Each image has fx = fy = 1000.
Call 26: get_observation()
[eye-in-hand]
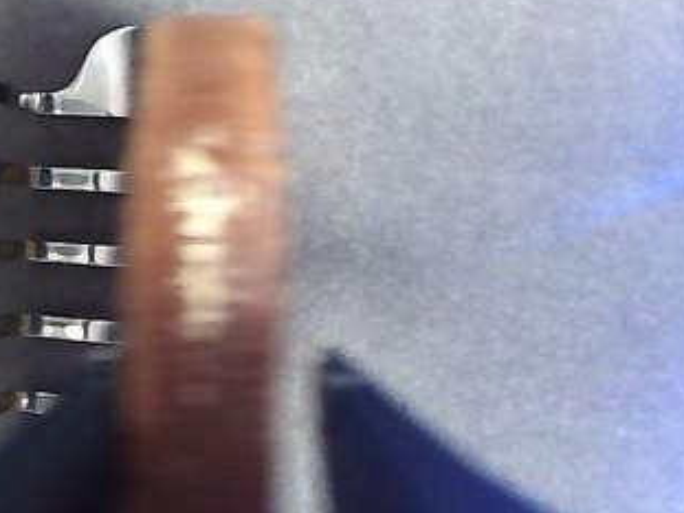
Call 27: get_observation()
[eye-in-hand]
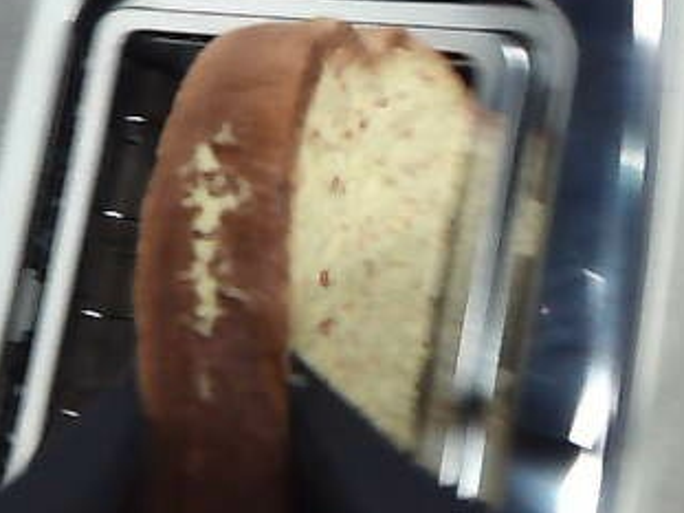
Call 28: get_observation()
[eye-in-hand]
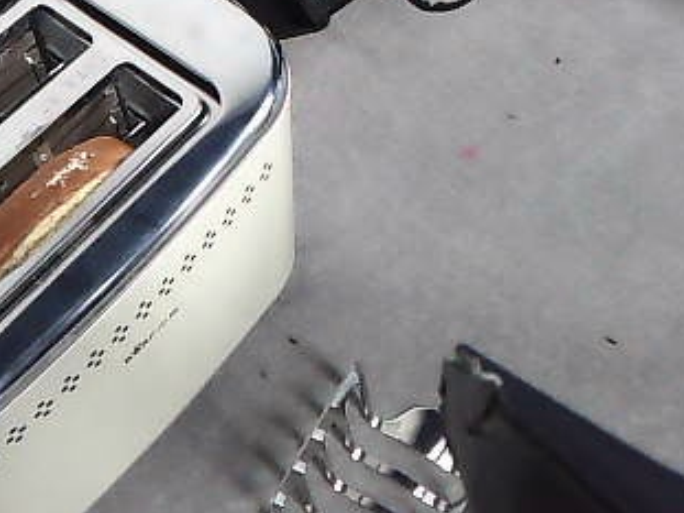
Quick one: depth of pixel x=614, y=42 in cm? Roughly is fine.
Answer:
64 cm
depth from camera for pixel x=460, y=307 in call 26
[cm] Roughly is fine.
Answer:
25 cm
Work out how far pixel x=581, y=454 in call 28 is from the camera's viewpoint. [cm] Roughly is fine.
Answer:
10 cm
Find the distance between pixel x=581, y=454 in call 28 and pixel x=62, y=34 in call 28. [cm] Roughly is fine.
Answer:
37 cm
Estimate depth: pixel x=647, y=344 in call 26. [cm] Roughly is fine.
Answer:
25 cm
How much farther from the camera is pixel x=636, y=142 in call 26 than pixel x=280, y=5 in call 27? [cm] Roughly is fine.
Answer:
4 cm
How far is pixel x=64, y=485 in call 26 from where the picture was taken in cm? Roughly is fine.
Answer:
9 cm
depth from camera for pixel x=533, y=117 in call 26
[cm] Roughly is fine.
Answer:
25 cm
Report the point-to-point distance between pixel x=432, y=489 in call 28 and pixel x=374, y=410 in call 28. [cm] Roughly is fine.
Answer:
5 cm
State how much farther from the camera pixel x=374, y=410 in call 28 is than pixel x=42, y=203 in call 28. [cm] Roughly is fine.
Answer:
15 cm
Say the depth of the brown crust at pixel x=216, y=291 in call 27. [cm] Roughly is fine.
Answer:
10 cm
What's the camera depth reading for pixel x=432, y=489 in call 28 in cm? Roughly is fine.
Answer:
51 cm
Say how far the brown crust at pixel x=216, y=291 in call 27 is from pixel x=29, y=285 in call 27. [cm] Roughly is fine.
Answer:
16 cm
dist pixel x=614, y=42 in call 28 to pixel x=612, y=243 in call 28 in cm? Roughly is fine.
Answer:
14 cm
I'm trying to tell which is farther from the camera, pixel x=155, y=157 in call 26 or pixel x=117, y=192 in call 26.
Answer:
Pixel x=117, y=192 in call 26
